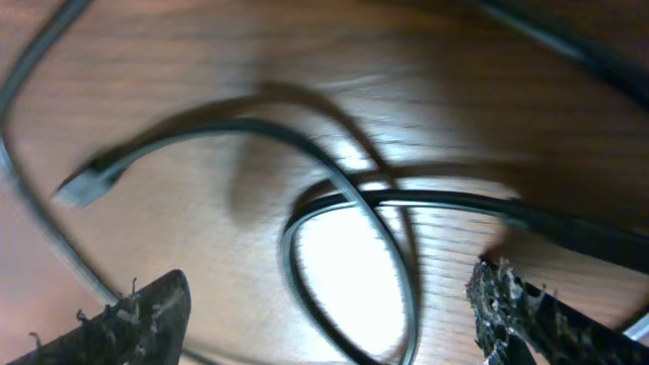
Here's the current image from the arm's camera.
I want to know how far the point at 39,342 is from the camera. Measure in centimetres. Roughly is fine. 22 cm.
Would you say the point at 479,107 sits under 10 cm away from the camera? Yes.
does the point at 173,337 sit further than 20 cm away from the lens No.
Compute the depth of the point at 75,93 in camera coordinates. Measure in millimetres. 100 mm.
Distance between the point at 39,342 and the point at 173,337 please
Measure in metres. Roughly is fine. 0.21 m.
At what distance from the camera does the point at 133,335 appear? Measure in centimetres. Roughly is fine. 8 cm.
